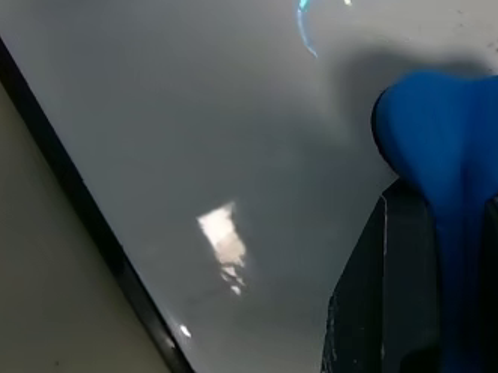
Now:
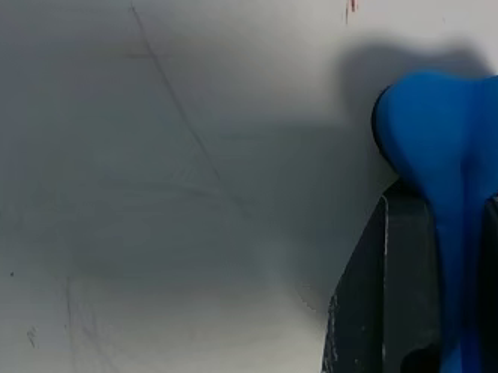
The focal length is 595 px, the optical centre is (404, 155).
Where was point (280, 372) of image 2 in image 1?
out of view
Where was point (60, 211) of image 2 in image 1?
out of view
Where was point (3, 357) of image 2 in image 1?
out of view
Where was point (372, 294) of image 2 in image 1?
on the gripper
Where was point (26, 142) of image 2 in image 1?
out of view
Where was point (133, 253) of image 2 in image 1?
out of view
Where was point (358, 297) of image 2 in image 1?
on the gripper
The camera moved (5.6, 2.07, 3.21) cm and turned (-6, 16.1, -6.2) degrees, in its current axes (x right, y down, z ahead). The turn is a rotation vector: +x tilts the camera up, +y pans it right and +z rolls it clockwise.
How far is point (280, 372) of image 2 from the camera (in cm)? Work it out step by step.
Match in image 1: out of view, so can't triangulate
Estimated depth ≈ 13.1 cm
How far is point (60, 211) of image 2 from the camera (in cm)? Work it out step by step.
Match in image 1: out of view, so can't triangulate
Estimated depth ≈ 11.3 cm
